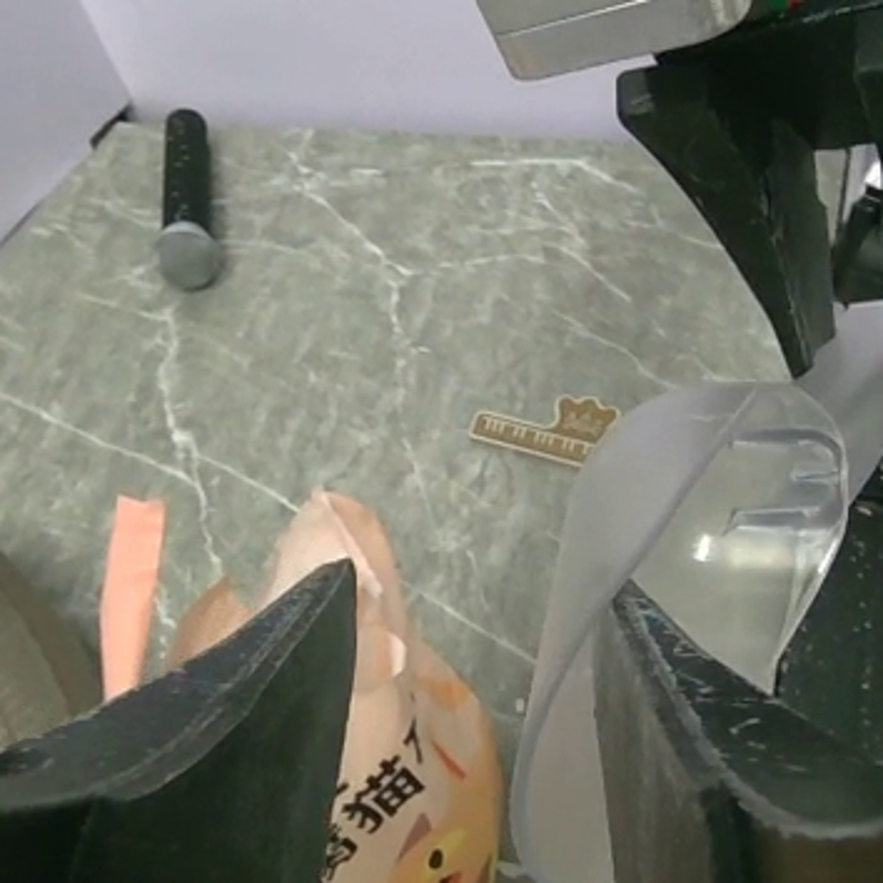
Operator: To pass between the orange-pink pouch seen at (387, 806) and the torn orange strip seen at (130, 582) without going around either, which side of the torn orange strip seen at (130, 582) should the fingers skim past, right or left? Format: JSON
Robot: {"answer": "right"}
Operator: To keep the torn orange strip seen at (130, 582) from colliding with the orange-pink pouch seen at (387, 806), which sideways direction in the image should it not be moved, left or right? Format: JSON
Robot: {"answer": "right"}
